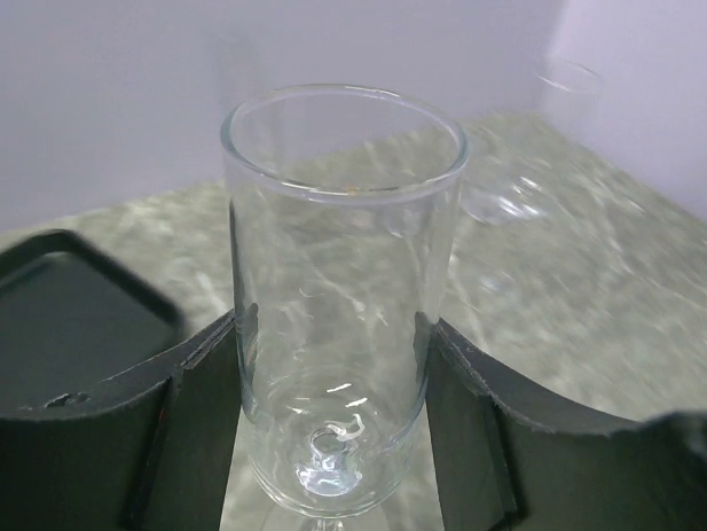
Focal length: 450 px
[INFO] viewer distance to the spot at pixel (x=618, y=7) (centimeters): 65.6
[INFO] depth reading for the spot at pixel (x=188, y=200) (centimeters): 59.8
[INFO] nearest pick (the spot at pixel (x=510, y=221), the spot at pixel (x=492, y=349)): spot at pixel (x=492, y=349)
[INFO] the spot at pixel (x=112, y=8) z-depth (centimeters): 45.4
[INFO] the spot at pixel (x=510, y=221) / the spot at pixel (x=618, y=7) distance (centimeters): 37.7
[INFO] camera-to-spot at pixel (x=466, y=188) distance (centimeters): 64.1
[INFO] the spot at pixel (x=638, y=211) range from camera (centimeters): 62.1
